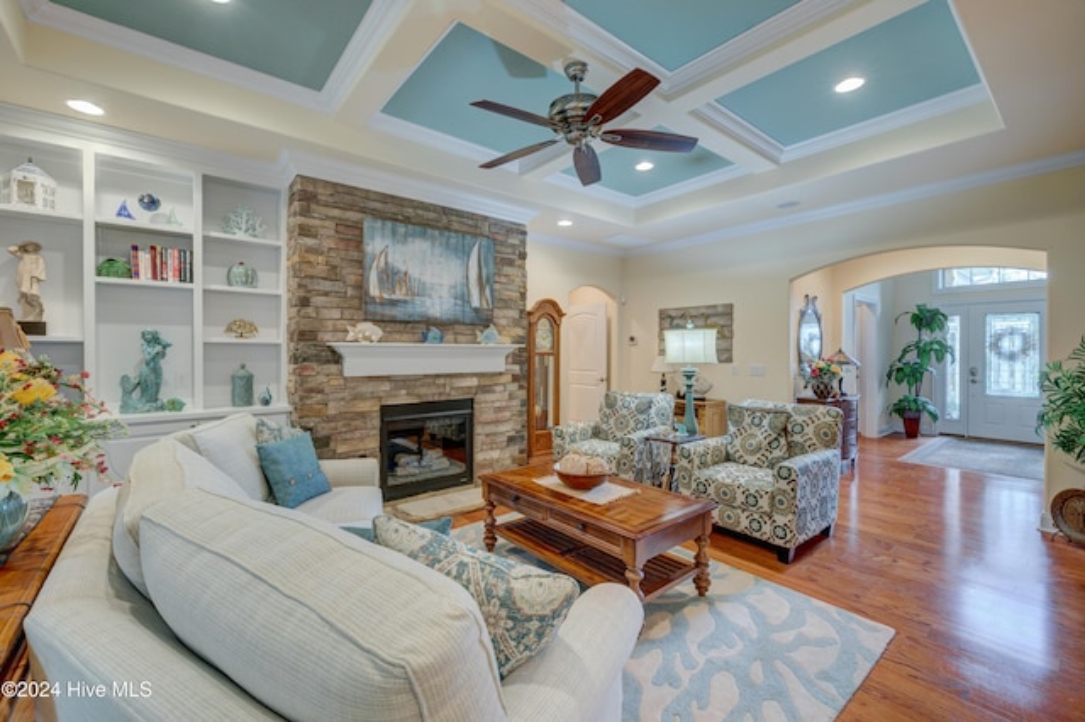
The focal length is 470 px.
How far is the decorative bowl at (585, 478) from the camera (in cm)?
265.6
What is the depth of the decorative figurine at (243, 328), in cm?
371.8
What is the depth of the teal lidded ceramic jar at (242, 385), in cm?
365.8
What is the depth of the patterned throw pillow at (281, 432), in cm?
266.5
